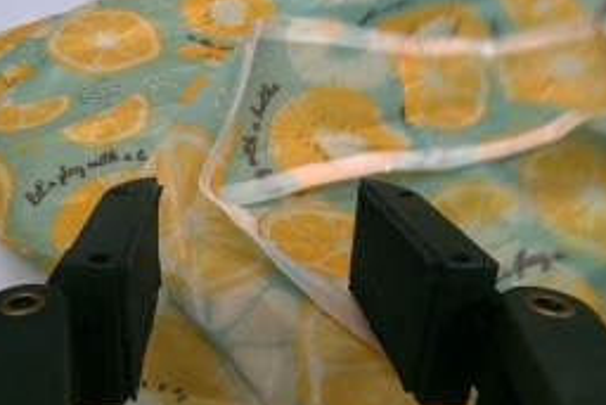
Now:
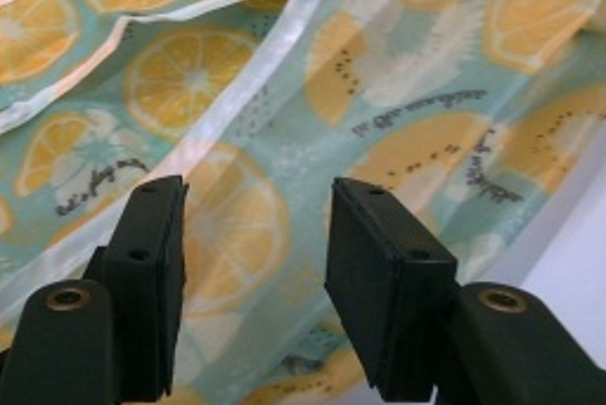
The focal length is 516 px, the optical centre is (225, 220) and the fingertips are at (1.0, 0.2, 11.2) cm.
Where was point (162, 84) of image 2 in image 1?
[558, 186]
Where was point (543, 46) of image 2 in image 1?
out of view
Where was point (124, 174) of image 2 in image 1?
[561, 268]
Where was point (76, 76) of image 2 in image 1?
[503, 149]
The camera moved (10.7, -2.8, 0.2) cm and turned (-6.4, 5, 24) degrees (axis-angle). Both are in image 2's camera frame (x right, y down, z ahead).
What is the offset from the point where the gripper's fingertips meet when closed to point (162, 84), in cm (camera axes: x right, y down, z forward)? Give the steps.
Match in image 1: (558, 186)
Lens distortion: small
With the camera's turn undone = (558, 186) rotated by (6.4, -5, -24) degrees = (454, 11)
Parallax in x = 454 - 162 = 292 px
Pixels from centre = 454 - 225 = 229 px
Depth = (focal length · move right - pixels from centre · move ahead) / parallax = (516 · 10.7 - 229 · 0.2) / 292 = (5521.2 - 45.8) / 292 = 5475.4 / 292 = 18.8 cm
Right of the camera = (x - centre x) · depth / focal length = (162 - 225) · 18.8 / 516 = -2.3 cm
Down from the camera = (y - centre y) · depth / focal length = (84 - 220) · 18.8 / 516 = -5.0 cm
From the fingertips = (right, down, depth) - fingertips = (-2.3, -5.0, 18.8) - (1.0, 0.2, 11.2) = (-3.3, -5.2, 7.6) cm
Between the fingers? no
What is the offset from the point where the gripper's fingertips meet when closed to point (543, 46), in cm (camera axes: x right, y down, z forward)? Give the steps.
Match in image 1: out of view, so can't triangulate
Depth by eye ≈ 14.1 cm
Right of the camera = (x - centre x) · depth / focal length = (543 - 225) · 14.1 / 516 = 8.7 cm
Down from the camera = (y - centre y) · depth / focal length = (46 - 220) · 14.1 / 516 = -4.8 cm
From the fingertips = (right, down, depth) - fingertips = (8.7, -4.8, 14.1) - (1.0, 0.2, 11.2) = (7.7, -5.0, 2.9) cm
Between the fingers? no
